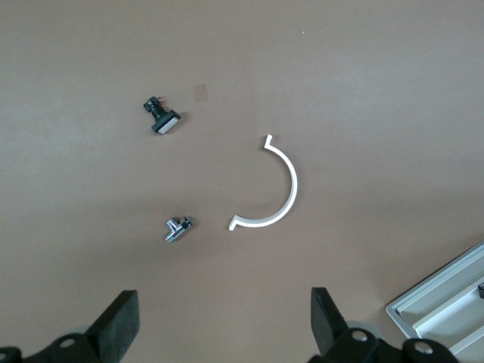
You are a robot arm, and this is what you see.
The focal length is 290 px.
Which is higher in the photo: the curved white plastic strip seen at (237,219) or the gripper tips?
The curved white plastic strip seen at (237,219).
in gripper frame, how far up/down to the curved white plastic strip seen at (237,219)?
4 cm down.
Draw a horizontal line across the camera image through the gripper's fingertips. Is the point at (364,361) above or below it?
Below.
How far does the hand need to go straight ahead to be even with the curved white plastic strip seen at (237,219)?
39 cm.
